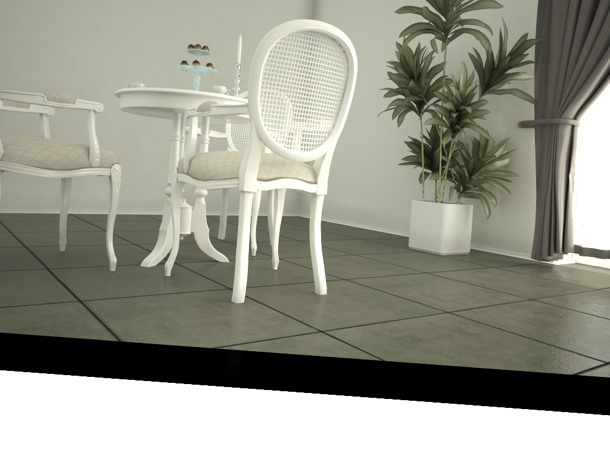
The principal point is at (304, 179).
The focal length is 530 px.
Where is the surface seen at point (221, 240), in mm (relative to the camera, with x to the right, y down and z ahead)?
(-566, 415, 3554)

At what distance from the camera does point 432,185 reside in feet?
14.6

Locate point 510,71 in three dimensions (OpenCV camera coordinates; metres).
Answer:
(1.53, -0.80, 3.91)

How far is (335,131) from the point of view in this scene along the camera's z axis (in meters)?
2.14

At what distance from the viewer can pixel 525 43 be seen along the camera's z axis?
11.3ft

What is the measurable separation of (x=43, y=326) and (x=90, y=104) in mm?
1019

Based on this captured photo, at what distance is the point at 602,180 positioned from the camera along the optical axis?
329 cm

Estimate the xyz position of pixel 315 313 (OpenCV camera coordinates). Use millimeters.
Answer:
(37, 478, 1878)

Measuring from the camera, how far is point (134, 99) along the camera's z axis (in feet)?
7.97

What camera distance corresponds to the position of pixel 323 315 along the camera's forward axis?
185 centimetres

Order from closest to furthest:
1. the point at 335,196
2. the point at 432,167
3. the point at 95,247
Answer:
the point at 95,247
the point at 432,167
the point at 335,196

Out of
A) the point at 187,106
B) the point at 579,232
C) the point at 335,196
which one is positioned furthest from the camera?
the point at 335,196

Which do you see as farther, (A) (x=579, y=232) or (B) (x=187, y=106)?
(A) (x=579, y=232)

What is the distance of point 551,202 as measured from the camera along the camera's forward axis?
3.26 m

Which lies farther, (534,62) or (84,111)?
(84,111)

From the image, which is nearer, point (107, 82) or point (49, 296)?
point (49, 296)

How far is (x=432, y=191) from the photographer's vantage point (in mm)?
4451

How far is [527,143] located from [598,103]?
1.89 feet

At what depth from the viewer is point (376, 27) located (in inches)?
201

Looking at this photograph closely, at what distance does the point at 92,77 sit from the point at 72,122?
43 centimetres

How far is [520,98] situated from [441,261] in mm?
1232

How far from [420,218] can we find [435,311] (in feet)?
5.90

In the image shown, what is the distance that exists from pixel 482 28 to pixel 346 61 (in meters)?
2.48
